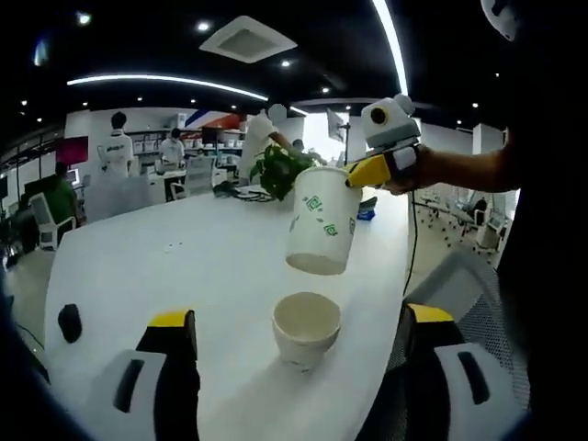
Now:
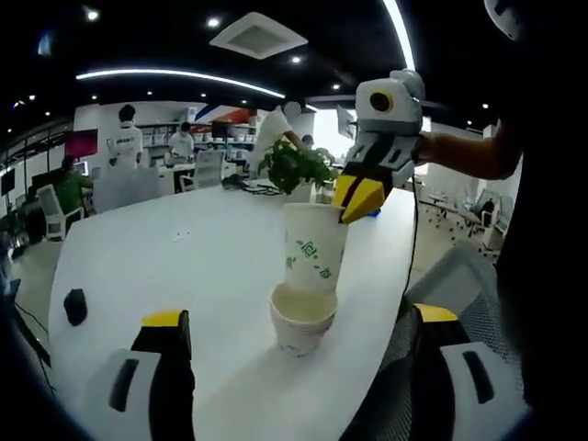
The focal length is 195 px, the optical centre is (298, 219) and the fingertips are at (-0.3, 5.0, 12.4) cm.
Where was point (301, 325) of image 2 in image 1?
[305, 343]
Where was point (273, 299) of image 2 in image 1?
[275, 315]
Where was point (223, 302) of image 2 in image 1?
[222, 315]
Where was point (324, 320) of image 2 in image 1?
[329, 336]
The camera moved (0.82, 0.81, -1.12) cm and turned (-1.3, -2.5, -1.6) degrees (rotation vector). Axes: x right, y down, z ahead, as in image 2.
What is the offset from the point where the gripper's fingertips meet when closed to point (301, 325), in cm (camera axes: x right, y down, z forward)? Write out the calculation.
Match in image 1: (305, 343)
Lens distortion: too large to triangulate
Depth by eye ≈ 17.5 cm
Right of the camera ≈ 0.3 cm
Down from the camera ≈ 10.7 cm
From the fingertips = (right, down, depth) − fingertips = (0.3, 10.7, 17.5) − (-0.3, 5.0, 12.4) = (0.6, 5.7, 5.1) cm
Is that point where the fingertips would close? no
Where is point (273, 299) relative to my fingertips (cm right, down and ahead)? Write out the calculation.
Match in image 1: (275, 315)
Lens distortion: too large to triangulate
Depth by eye ≈ 20.0 cm
Right of the camera ≈ -2.7 cm
Down from the camera ≈ 8.7 cm
From the fingertips = (right, down, depth) − fingertips = (-2.7, 8.7, 20.0) − (-0.3, 5.0, 12.4) = (-2.4, 3.7, 7.6) cm
Is that point where the fingertips would close? no
